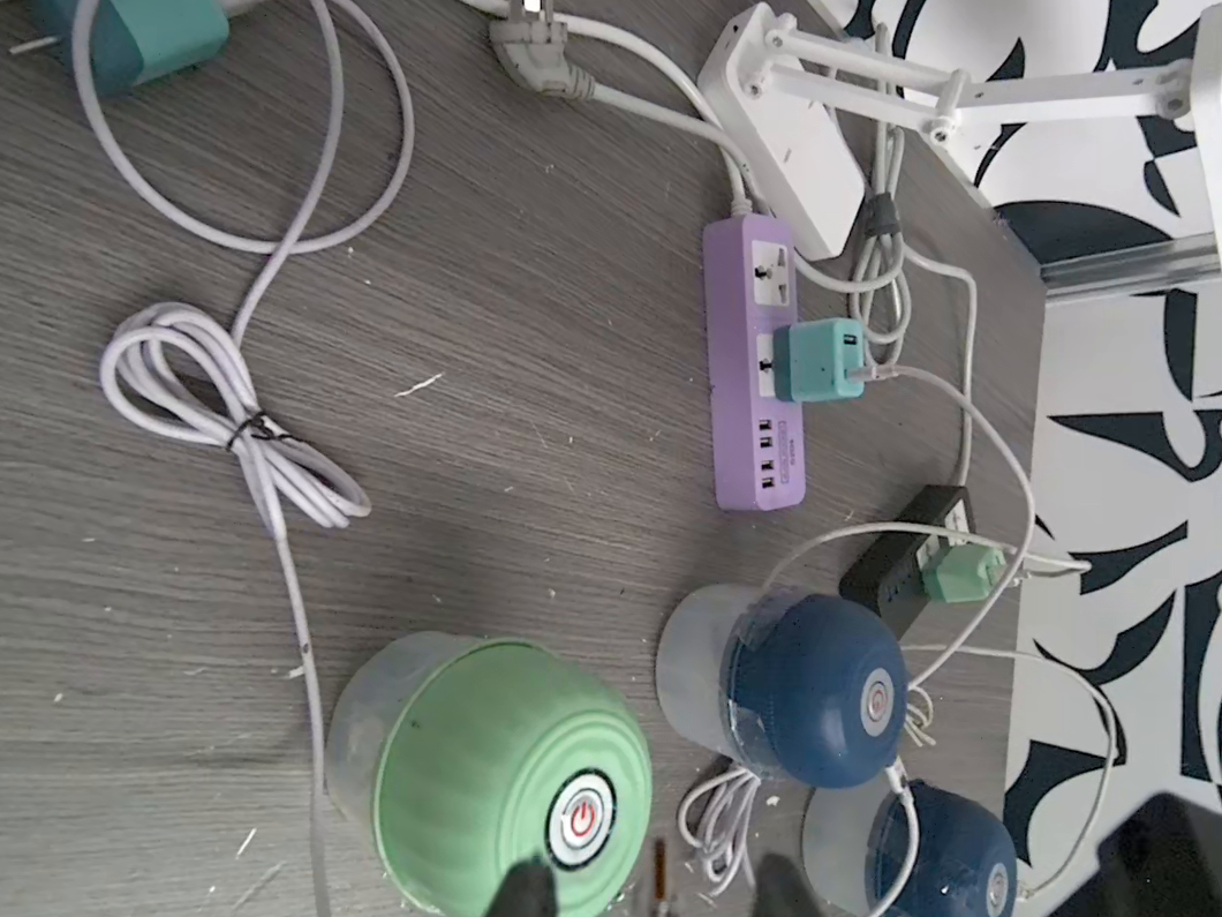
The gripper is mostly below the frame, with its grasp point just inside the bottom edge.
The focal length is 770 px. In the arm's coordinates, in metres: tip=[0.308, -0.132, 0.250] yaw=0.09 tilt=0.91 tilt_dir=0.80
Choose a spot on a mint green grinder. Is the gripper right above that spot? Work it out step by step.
Mint green grinder: at (490, 748)
Where the gripper would land: (637, 908)
Error right in the picture ~ 0.063 m (as if seen from straight overhead; perspective puts the point's pixel left of the landing spot)
Error up in the picture ~ -0.017 m (as if seen from straight overhead; perspective puts the point's pixel above the landing spot)
Picture right, in the arm's axes = (cos(yaw), sin(yaw)) = (cos(0.09), sin(0.09)) = (0.996, 0.090)
Picture up, in the arm's axes = (-sin(yaw), cos(yaw)) = (-0.090, 0.996)
Move = error right * picture right + error up * picture up = 0.063 * (0.996, 0.090) + (-0.017) * (-0.090, 0.996) = (0.064, -0.011) m
New position = tip + move = (0.308, -0.132) + (0.064, -0.011) = (0.372, -0.143) m
Distance to move = sqrt(0.064**2 + (-0.011)**2) = 0.065 m
Lined up (within 0.02 m)? 0.065 >= 0.02, so no
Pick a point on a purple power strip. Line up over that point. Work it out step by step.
Purple power strip: at (744, 243)
Where the gripper would land: (637, 908)
Error right in the picture ~ 0.267 m
Error up in the picture ~ 0.192 m
Picture right, in the arm's axes = (cos(yaw), sin(yaw)) = (cos(0.09), sin(0.09)) = (0.996, 0.090)
Picture up, in the arm's axes = (-sin(yaw), cos(yaw)) = (-0.090, 0.996)
Move = error right * picture right + error up * picture up = 0.267 * (0.996, 0.090) + 0.192 * (-0.090, 0.996) = (0.249, 0.215) m
New position = tip + move = (0.308, -0.132) + (0.249, 0.215) = (0.557, 0.083) m
Distance to move = sqrt(0.249**2 + 0.215**2) = 0.329 m
Lined up before moving (within 0.02 m)? 0.329 >= 0.02, so no
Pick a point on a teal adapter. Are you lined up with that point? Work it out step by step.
Teal adapter: at (820, 363)
Where the gripper would land: (637, 908)
Error right in the picture ~ 0.293 m
Error up in the picture ~ 0.127 m
Picture right, in the arm's axes = (cos(yaw), sin(yaw)) = (cos(0.09), sin(0.09)) = (0.996, 0.090)
Picture up, in the arm's axes = (-sin(yaw), cos(yaw)) = (-0.090, 0.996)
Move = error right * picture right + error up * picture up = 0.293 * (0.996, 0.090) + 0.127 * (-0.090, 0.996) = (0.280, 0.153) m
New position = tip + move = (0.308, -0.132) + (0.280, 0.153) = (0.588, 0.021) m
Distance to move = sqrt(0.280**2 + 0.153**2) = 0.319 m
Lined up (within 0.02 m)? 0.319 >= 0.02, so no
